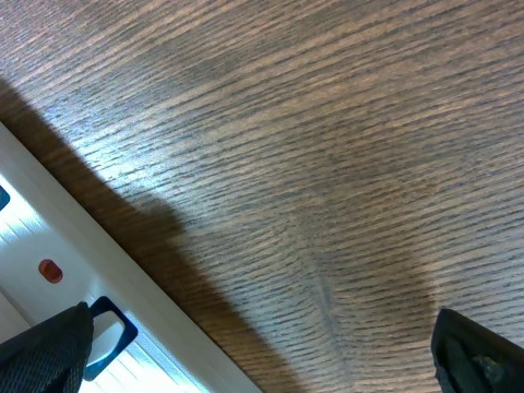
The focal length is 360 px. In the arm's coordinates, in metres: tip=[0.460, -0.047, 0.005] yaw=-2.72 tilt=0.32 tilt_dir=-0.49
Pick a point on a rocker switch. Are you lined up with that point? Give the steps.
Rocker switch: at (108, 329)
Where the gripper would land: (272, 298)
Gap right in the picture ≈ -0.045 m
Gap up in the picture ≈ -0.004 m
Picture right, in the arm's axes = (cos(yaw), sin(yaw)) = (cos(-2.72), sin(-2.72)) = (-0.912, -0.409)
Picture up, in the arm's axes = (-sin(yaw), cos(yaw)) = (0.409, -0.912)
Move = gap right · picture right + gap up · picture up = -0.045 · (-0.912, -0.409) + (-0.004) · (0.409, -0.912) = (0.039, 0.022) m
Goal = tip + move = (0.460, -0.047) + (0.039, 0.022) = (0.499, -0.025) m
Length of the move = √(0.039² + 0.022²) = 0.045 m
Lined up (within 0.02 m)? 0.045 ≥ 0.02, so no
